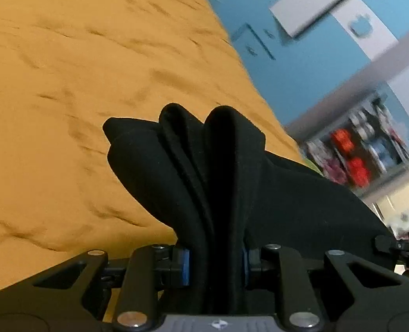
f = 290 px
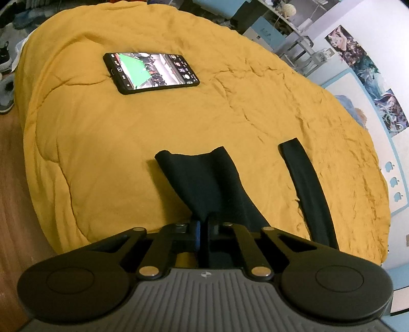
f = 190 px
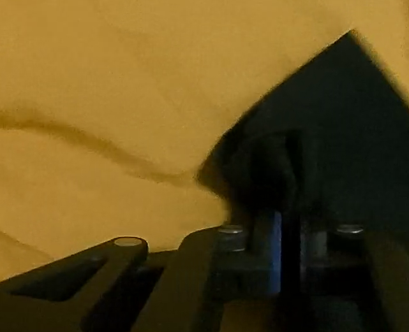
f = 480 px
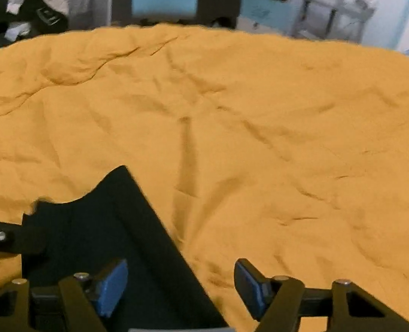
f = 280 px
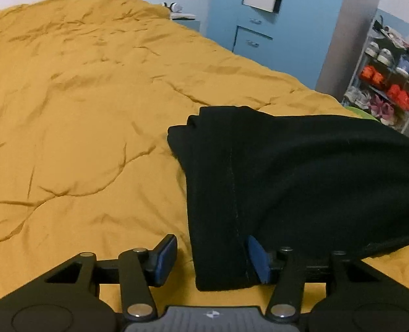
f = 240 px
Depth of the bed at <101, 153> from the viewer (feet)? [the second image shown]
0.5 feet.
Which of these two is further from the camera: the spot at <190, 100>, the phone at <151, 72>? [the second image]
The spot at <190, 100>.
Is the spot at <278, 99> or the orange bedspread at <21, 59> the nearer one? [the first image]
The orange bedspread at <21, 59>.
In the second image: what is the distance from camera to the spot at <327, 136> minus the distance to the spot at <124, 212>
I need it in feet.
1.8 feet.
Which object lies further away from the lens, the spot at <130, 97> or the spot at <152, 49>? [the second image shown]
The spot at <152, 49>.
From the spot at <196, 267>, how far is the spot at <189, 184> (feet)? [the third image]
0.2 feet.
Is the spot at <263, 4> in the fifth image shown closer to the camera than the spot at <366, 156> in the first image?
Yes.
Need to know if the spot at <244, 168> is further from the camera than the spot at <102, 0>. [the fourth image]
No.
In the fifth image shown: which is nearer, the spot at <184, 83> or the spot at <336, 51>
The spot at <184, 83>.
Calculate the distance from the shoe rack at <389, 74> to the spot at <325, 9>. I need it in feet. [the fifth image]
1.7 feet.
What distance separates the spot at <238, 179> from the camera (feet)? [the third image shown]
0.5 feet.
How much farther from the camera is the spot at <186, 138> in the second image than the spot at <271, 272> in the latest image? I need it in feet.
0.5 feet.
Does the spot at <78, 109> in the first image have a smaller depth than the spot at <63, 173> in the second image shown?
No.
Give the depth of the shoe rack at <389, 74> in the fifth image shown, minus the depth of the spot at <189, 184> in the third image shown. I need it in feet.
2.9 feet.
